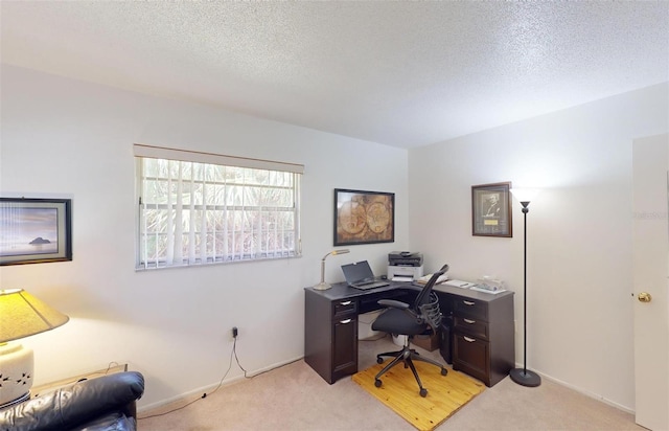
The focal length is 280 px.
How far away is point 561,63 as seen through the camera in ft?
5.73

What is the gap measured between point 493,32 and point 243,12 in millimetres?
1282

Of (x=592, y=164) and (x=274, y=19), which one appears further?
(x=592, y=164)

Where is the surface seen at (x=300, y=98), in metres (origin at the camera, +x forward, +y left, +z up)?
(2.27, 0.28, 0.96)

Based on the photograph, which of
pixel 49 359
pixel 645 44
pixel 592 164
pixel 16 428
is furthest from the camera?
pixel 592 164

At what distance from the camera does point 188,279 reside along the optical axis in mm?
2352

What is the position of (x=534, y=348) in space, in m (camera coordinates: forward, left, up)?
(2.65, -1.92, -1.28)

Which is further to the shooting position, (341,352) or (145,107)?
(341,352)

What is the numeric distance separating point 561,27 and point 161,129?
8.90ft

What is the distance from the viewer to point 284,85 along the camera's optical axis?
2035 millimetres

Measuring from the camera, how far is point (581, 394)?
7.64ft

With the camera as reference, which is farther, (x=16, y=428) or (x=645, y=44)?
(x=645, y=44)

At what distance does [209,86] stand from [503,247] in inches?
122

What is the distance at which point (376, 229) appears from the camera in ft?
11.9

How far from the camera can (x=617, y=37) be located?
1.49 metres

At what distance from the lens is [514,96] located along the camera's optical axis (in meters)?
2.24

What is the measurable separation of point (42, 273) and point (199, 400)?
147cm

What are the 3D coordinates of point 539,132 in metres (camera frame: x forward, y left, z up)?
(2.65, -1.97, 0.80)

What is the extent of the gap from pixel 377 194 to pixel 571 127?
200 cm

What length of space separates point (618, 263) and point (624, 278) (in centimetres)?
12

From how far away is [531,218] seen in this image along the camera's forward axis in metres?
2.70

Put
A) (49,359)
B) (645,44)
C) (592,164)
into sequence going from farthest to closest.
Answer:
(592,164) → (49,359) → (645,44)

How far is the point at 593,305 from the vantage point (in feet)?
7.59
